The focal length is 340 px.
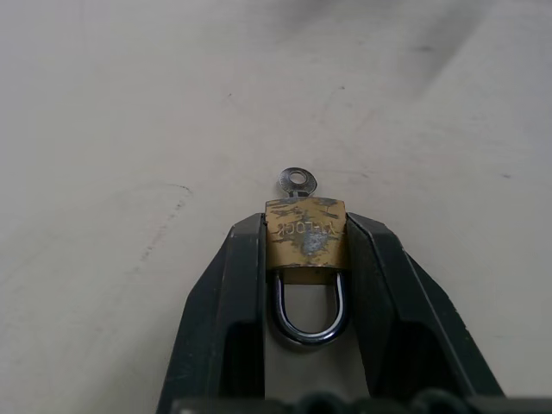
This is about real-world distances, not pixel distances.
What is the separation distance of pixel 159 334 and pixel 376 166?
0.290 ft

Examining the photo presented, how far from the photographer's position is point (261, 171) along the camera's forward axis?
11.9 centimetres

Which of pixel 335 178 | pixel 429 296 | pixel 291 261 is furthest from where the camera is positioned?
pixel 335 178

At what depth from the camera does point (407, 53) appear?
6.25 inches

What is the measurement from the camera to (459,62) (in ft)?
0.51

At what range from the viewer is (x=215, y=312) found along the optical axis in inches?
2.48

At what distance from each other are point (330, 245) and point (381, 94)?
0.09m

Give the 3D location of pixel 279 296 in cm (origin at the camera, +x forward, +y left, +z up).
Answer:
(8.8, -0.1, -2.3)

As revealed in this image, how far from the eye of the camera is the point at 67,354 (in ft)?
0.27

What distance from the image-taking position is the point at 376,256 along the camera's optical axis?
0.07m

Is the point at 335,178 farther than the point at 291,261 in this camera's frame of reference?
Yes

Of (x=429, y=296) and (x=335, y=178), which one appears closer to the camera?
(x=429, y=296)

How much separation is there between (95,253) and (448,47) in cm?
17.6

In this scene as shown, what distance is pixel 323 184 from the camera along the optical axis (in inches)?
4.61

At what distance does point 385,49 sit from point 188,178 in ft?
0.37

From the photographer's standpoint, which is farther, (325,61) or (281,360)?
(325,61)

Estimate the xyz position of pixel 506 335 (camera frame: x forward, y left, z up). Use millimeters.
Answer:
(90, -62, -34)

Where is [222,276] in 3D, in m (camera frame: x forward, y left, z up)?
(0.069, 0.011, -0.014)

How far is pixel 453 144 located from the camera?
0.422 ft

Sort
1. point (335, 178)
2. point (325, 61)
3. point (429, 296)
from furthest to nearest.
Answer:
1. point (325, 61)
2. point (335, 178)
3. point (429, 296)

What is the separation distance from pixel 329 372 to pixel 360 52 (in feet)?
0.45

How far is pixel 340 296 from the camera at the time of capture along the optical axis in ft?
0.28

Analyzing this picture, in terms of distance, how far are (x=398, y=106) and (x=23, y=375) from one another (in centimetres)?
15.0
